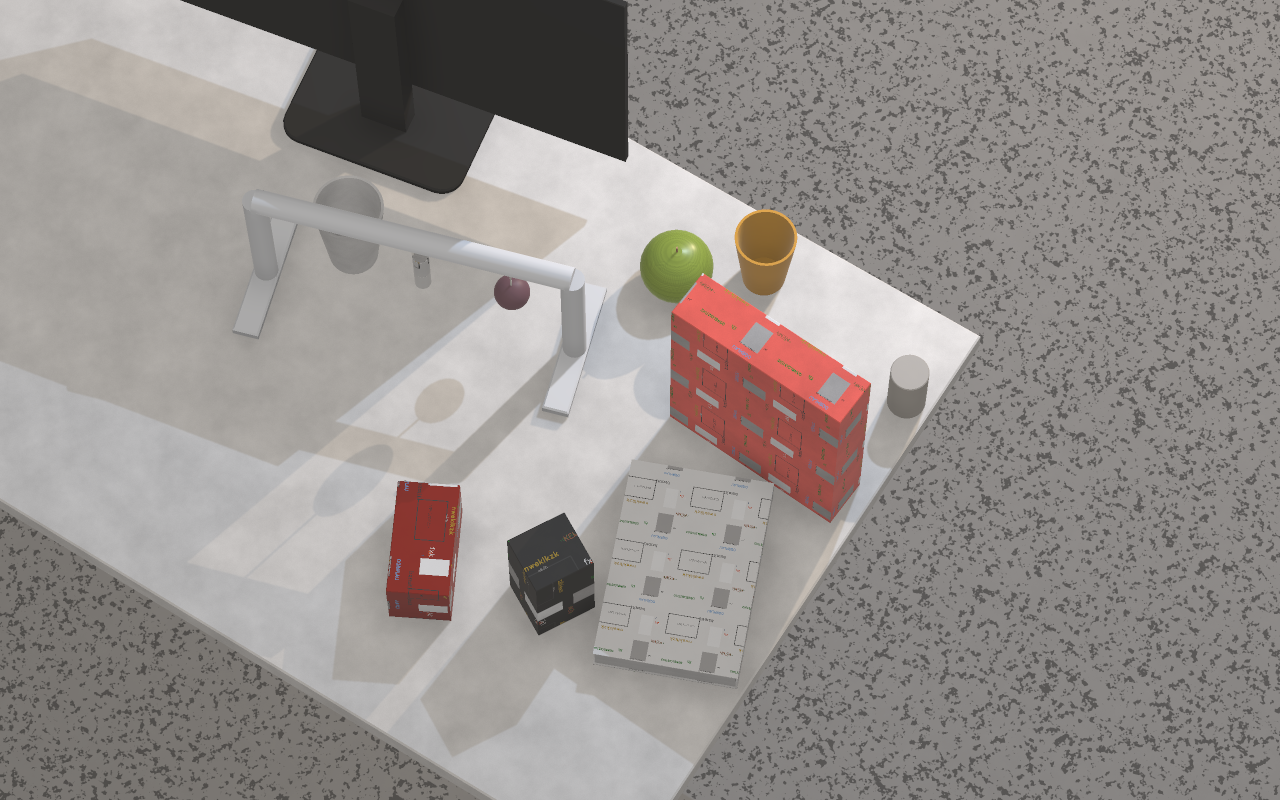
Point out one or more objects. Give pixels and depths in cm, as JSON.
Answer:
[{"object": "book", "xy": [683, 574], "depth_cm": 488.1}, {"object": "monitor", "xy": [448, 77], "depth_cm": 501.9}]

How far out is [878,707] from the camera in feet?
18.39

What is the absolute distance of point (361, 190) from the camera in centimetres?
493.6

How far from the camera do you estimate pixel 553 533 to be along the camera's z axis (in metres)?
4.79

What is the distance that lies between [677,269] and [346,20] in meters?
0.46

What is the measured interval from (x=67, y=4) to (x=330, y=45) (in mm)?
346

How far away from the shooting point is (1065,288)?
229.97 inches

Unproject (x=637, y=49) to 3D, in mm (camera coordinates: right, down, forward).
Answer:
(-3, -464, 5984)

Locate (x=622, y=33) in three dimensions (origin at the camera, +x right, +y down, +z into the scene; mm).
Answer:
(-18, -386, 4762)

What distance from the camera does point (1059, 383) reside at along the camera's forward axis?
18.984 ft

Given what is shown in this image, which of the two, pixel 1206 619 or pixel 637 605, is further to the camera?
pixel 1206 619

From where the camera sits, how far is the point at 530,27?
4.83 m

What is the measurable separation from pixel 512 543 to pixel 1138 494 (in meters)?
1.21

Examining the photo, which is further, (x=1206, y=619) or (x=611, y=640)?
(x=1206, y=619)

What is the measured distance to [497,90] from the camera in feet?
16.40

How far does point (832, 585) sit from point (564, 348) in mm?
802

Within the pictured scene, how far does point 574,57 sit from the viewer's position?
15.928 feet
